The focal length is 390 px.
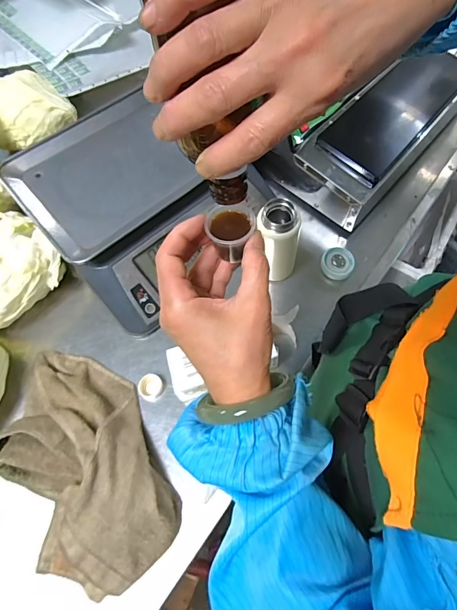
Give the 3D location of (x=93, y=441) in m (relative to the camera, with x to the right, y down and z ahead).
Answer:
(-0.159, 0.158, 0.536)

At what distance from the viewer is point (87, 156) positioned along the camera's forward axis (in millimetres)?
627

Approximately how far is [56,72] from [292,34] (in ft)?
2.614

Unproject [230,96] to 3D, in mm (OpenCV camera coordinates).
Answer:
(1, -95, 165)

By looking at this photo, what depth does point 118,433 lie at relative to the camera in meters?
0.543

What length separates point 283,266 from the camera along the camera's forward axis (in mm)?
633

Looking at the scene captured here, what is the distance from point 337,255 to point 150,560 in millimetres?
462

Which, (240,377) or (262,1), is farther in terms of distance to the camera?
(240,377)

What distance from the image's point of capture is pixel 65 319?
25.60 inches

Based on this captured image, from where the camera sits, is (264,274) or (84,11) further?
(84,11)

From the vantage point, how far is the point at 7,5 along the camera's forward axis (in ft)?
2.681

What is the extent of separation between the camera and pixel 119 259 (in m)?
0.589

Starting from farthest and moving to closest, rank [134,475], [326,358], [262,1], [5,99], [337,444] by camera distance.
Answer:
[5,99] > [134,475] > [326,358] > [337,444] > [262,1]

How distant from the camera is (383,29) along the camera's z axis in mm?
150

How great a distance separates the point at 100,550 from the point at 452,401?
0.419 metres

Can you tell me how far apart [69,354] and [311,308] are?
0.364m

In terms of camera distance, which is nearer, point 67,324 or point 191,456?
point 191,456

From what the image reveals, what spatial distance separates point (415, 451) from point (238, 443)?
110 mm

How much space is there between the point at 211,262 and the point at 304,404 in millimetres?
132

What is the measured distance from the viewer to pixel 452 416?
20.3cm

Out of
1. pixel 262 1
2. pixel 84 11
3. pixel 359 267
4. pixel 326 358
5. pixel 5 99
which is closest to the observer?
pixel 262 1

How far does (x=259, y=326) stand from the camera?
27.3cm

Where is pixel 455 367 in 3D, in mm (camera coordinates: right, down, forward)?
(133, 36, 220)
